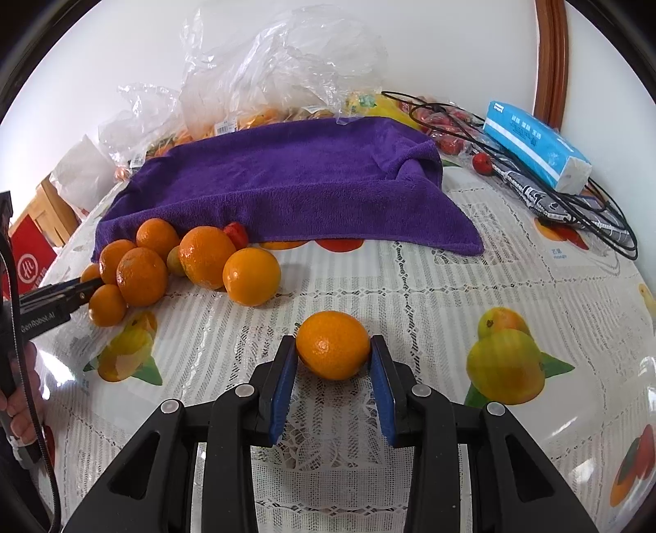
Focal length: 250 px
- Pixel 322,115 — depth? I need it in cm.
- 32.7 centimeters
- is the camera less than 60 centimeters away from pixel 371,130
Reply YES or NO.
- YES
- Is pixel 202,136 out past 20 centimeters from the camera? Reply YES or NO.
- YES
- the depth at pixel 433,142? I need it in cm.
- 17.5 centimeters
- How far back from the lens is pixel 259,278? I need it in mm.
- 134 millimeters
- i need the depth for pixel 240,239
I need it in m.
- 0.171 meters
